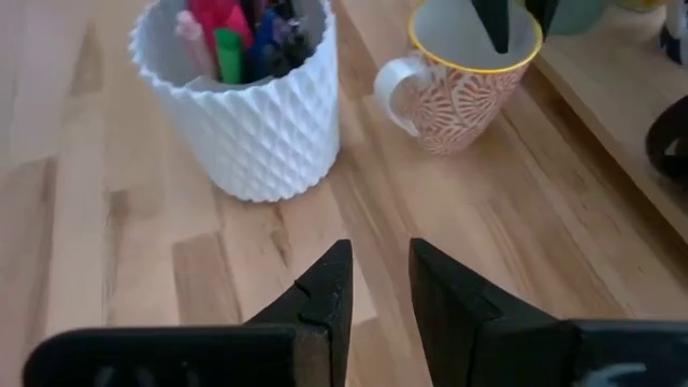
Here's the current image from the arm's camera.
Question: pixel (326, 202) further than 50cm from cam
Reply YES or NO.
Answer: NO

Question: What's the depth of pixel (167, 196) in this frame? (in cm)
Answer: 29.0cm

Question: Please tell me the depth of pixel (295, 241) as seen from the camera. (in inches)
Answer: 10.7in

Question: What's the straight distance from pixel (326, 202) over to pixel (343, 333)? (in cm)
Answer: 21.1cm

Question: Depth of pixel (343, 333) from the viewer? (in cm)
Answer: 7.8cm

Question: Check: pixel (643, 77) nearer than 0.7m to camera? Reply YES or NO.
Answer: YES

